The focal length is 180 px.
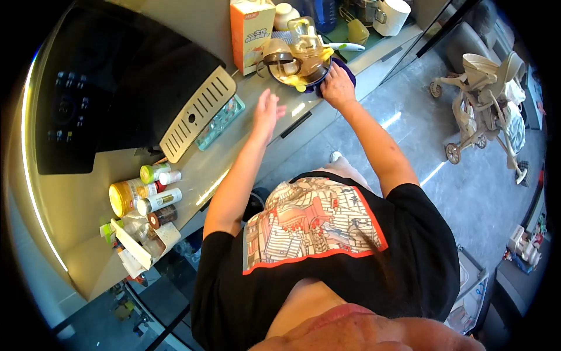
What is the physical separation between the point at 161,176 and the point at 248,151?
0.406 m

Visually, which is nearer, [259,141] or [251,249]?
[251,249]

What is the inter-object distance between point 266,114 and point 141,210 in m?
0.513

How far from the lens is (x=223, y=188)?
38.1 cm

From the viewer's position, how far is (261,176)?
1456mm

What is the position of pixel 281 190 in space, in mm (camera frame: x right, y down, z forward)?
(-1, 23, 392)

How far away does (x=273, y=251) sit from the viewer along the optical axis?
23.9 centimetres

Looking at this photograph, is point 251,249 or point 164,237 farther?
point 164,237

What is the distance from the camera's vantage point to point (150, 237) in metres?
0.627

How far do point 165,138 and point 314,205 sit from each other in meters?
0.434

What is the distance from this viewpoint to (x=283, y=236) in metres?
0.259

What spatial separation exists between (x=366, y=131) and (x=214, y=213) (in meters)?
0.393

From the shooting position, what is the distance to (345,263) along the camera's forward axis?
181 mm

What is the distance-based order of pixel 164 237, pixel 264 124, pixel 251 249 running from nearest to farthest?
pixel 251 249 < pixel 264 124 < pixel 164 237

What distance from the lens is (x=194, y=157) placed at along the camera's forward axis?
94.8cm

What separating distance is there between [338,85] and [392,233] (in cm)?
39.9

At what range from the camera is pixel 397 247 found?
164 millimetres

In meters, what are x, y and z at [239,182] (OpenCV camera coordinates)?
(-0.093, 0.005, 0.394)

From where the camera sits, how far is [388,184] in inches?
13.28

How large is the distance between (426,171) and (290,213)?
1419mm

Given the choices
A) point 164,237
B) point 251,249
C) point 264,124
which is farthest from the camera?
point 164,237

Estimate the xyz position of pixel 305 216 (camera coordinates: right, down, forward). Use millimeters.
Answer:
(36, 52, 258)
